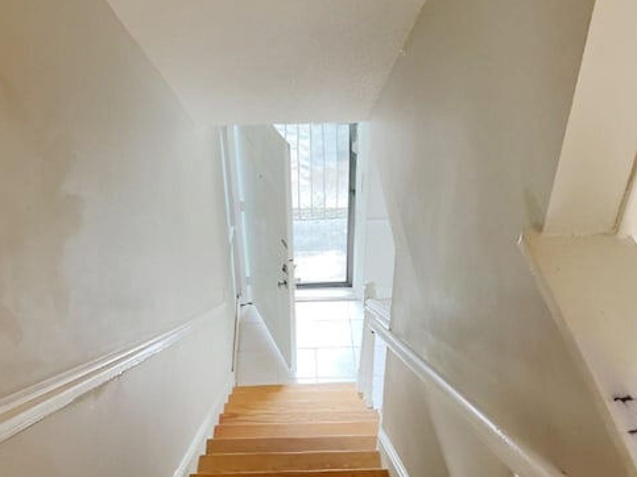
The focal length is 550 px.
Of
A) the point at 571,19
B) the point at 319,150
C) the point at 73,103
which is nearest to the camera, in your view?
the point at 571,19

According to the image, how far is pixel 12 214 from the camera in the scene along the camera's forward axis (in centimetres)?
95

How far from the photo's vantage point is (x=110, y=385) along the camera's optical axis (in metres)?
1.41

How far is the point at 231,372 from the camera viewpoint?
4.20 m

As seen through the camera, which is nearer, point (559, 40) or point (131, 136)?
point (559, 40)

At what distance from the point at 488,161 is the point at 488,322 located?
33cm

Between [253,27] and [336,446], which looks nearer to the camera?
[253,27]

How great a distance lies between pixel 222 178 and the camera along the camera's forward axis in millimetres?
4100

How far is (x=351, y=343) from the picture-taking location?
4.88 metres

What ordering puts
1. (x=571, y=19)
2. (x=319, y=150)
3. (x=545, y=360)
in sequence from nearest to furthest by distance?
1. (x=571, y=19)
2. (x=545, y=360)
3. (x=319, y=150)

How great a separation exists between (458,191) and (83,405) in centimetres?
98

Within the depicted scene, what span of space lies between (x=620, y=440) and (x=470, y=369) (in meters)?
0.67

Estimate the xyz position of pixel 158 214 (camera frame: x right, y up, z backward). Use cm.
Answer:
(-60, 9, -205)

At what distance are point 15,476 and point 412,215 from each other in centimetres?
131

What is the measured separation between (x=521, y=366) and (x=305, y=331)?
13.5 ft

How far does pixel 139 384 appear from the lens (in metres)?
1.68

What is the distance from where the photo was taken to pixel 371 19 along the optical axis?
161 centimetres

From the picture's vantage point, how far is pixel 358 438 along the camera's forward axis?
2939 millimetres

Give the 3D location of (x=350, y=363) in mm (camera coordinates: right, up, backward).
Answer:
(266, -1051, -4696)

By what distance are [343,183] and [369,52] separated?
3.10 m

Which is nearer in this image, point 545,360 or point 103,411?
point 545,360

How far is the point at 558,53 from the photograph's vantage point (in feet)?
2.48

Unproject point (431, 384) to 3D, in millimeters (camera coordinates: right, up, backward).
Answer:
(298, -382, -1464)
